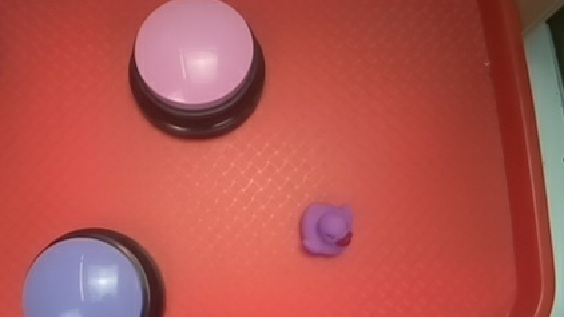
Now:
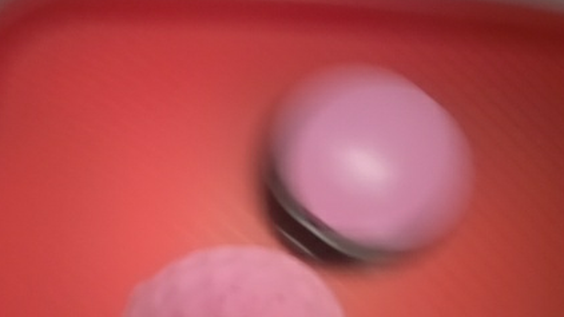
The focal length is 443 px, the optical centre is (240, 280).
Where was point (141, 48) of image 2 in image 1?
[42, 4]
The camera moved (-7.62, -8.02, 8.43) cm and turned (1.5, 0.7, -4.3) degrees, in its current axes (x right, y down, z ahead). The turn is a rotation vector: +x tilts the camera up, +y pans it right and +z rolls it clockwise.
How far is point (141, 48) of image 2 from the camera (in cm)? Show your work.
Same point in image 1: (42, 4)
Lens distortion: too large to triangulate
Estimated depth ≈ 20.0 cm
